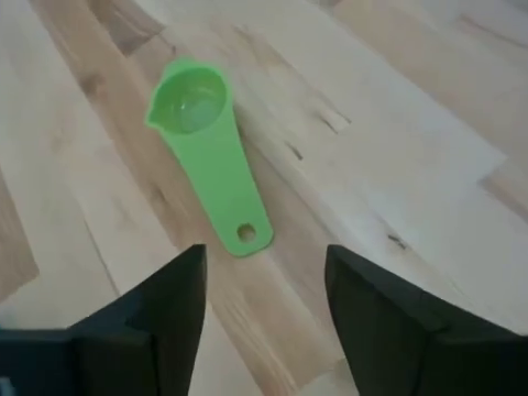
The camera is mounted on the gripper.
the green measuring cup at pixel <206, 154> L-R distance from jaws - 2.7 cm to the left
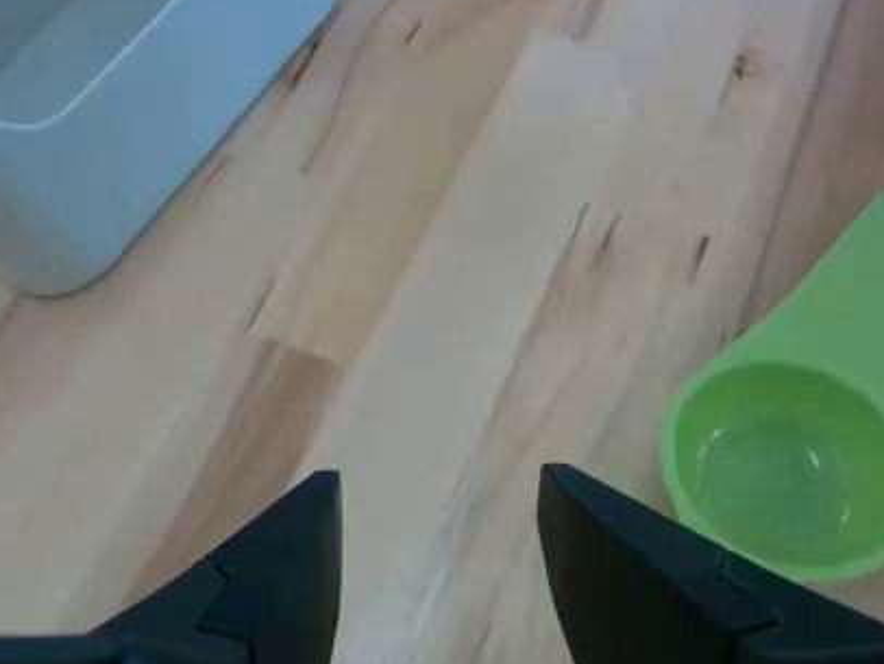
the green measuring cup at pixel <813, 432> L-R distance from jaws - 9.4 cm to the right
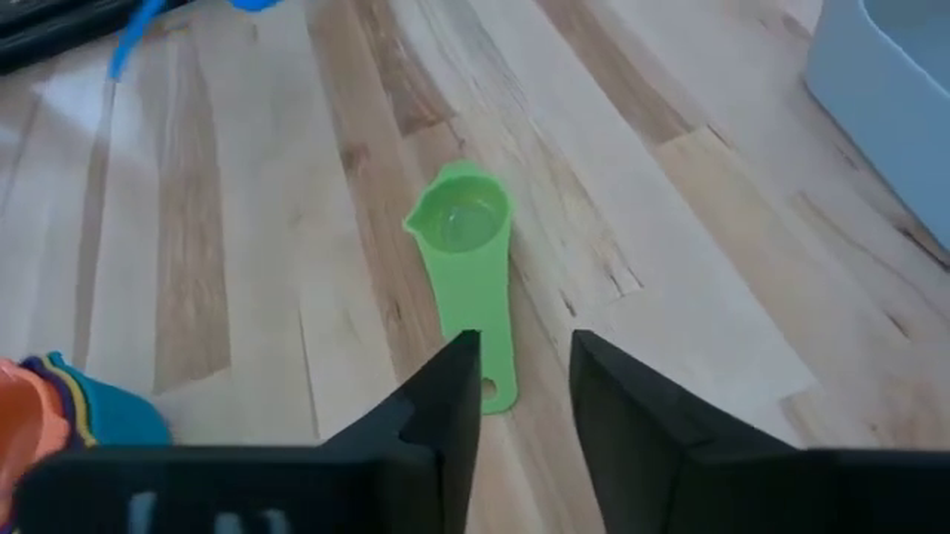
the green cup at pixel <468, 267> L-R distance from jaws - 1.7 cm to the left
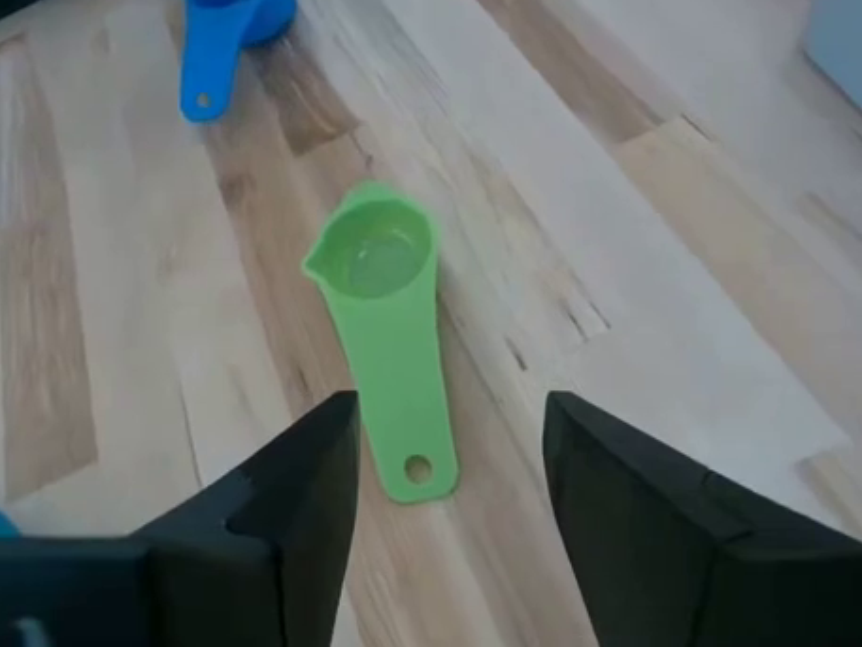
the green cup at pixel <380, 321> L-R distance from jaws - 1.7 cm to the left
